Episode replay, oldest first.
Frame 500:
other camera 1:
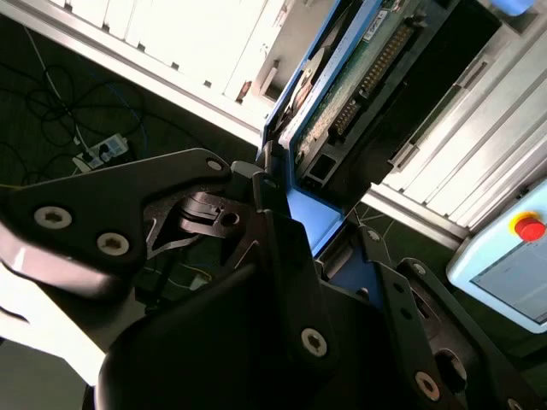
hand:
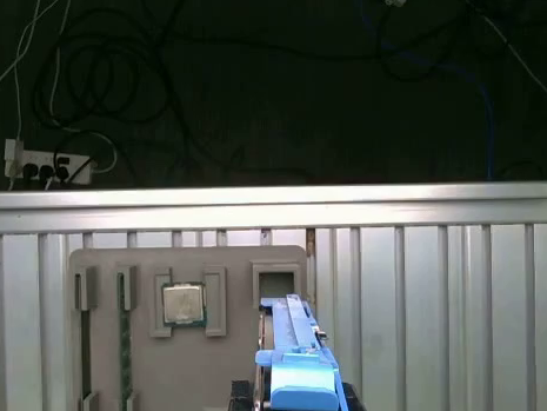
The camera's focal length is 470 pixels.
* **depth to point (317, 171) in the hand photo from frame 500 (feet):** 4
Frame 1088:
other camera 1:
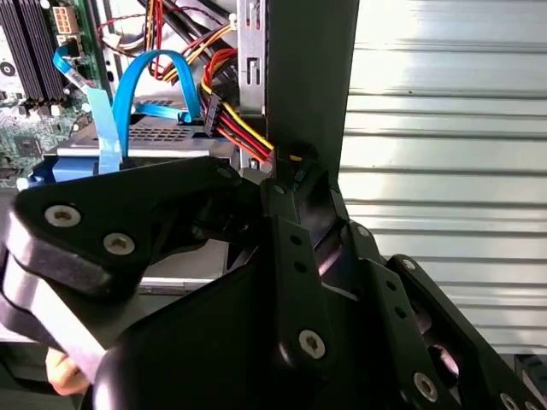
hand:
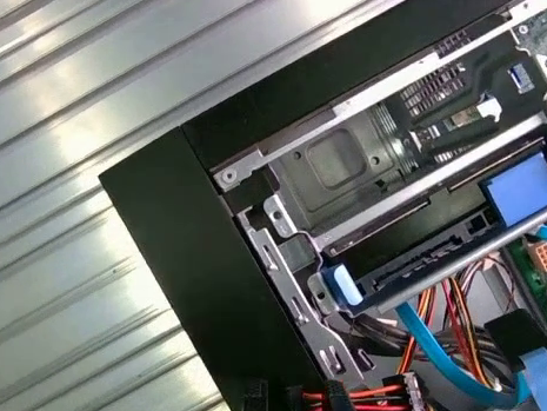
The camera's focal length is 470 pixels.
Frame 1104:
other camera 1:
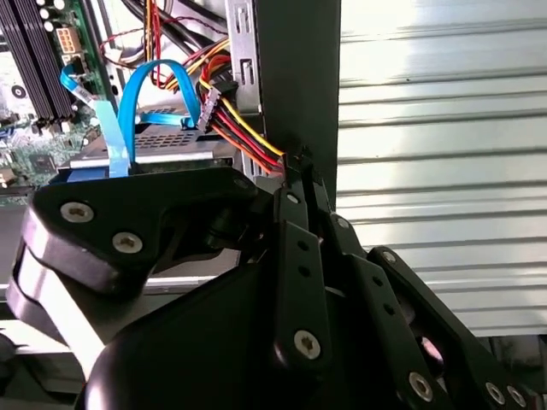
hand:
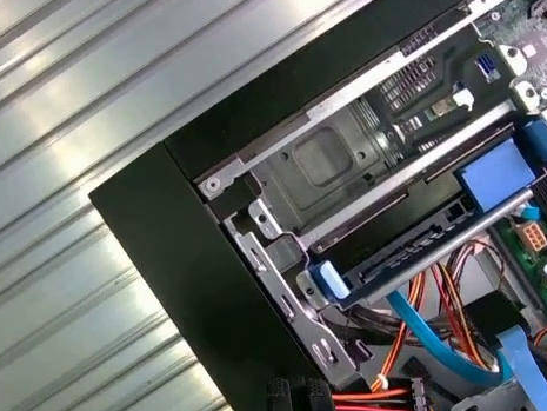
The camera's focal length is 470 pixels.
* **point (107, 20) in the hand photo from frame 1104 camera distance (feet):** 1
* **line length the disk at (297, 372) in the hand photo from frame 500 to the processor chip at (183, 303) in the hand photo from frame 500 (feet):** 1
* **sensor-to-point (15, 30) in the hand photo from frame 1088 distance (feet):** 1
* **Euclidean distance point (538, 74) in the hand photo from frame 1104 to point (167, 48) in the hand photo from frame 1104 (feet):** 1
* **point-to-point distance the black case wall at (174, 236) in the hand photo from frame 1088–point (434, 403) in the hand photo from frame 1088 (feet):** 1
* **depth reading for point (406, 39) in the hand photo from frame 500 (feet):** 4
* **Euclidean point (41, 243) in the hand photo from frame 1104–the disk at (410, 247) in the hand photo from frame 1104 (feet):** 1
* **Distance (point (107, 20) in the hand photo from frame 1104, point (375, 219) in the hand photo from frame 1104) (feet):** 1
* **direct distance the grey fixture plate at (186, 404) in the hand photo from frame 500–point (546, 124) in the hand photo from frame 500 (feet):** 4
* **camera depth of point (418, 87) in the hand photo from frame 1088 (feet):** 1
